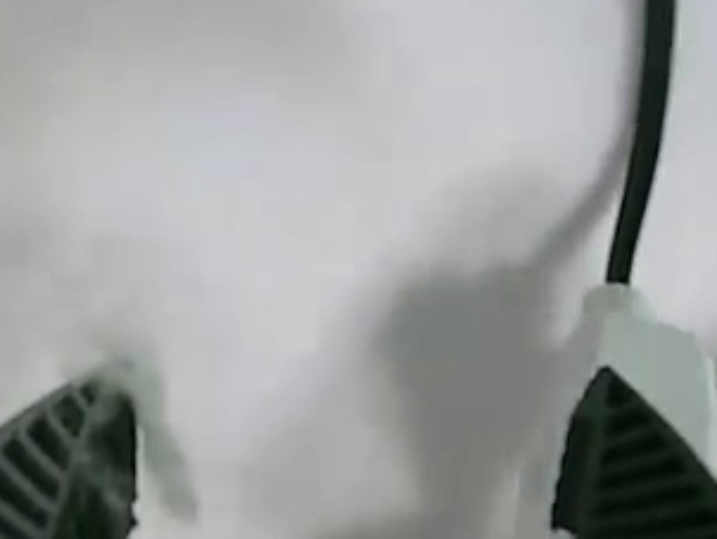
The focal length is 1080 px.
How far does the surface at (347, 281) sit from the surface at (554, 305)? approx. 3.5 cm
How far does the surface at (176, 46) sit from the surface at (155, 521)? approx. 7.0 cm
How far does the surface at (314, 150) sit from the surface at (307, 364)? approx. 3.2 cm
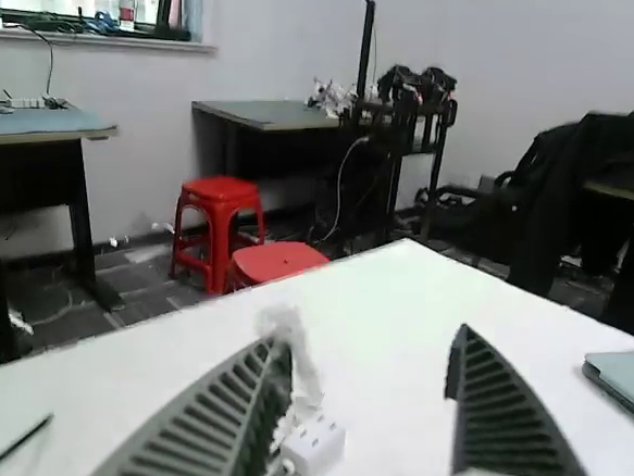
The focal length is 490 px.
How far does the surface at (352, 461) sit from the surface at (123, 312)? approx. 128.8 cm
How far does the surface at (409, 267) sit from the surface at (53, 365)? approx. 37.8 cm
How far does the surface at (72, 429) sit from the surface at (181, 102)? approx. 156.9 cm
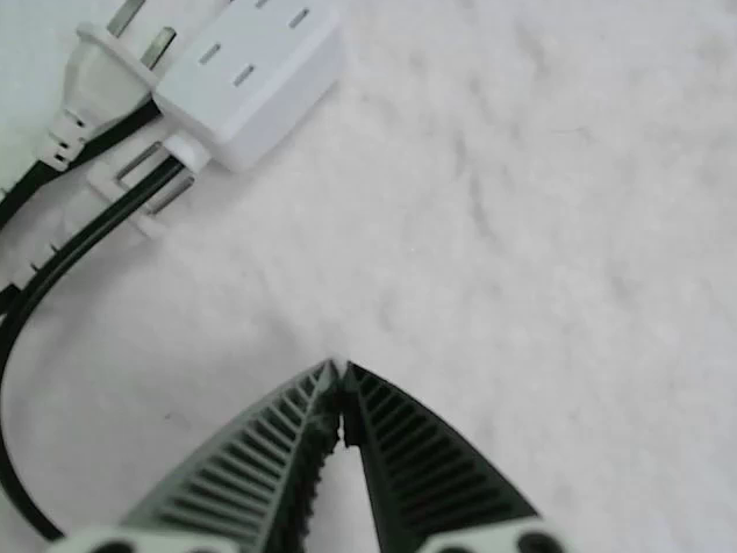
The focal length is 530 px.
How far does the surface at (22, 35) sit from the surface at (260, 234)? approx. 9.7 cm
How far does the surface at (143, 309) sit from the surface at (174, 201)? approx. 3.3 cm
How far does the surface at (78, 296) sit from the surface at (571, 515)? approx. 15.1 cm
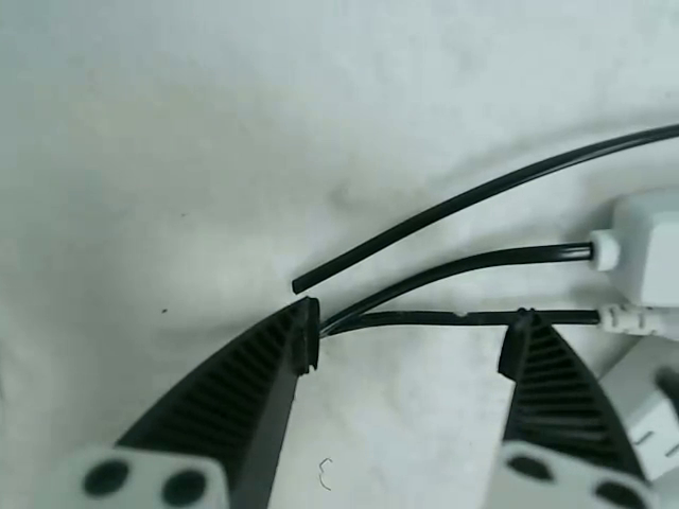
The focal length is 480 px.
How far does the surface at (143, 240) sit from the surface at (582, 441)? approx. 13.2 cm
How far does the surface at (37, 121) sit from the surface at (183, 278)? approx. 6.3 cm
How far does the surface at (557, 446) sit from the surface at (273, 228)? approx. 9.8 cm
